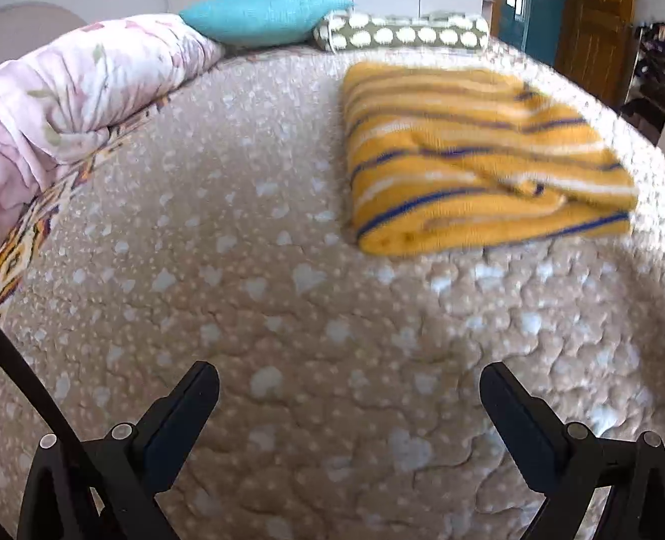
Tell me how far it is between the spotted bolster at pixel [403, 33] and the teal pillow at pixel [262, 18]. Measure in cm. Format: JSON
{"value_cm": 32.6}
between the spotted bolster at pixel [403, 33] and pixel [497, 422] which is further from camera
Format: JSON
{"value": "spotted bolster at pixel [403, 33]"}
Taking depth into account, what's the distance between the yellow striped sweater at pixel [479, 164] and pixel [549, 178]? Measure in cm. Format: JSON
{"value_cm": 4.6}
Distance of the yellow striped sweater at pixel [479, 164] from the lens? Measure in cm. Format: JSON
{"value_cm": 15.3}
